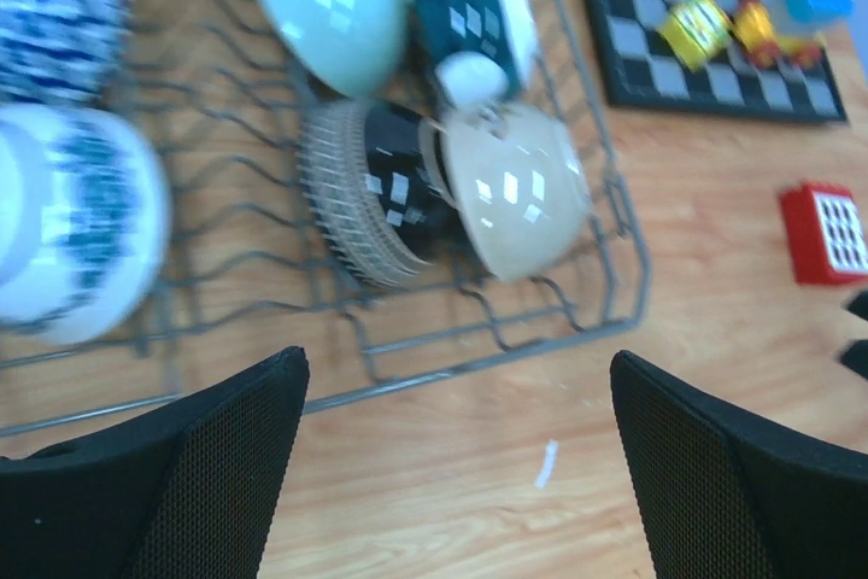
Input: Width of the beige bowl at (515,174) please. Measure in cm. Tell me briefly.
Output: I'd say 7.5 cm.
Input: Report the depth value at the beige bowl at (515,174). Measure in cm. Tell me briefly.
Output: 28.5 cm, roughly.
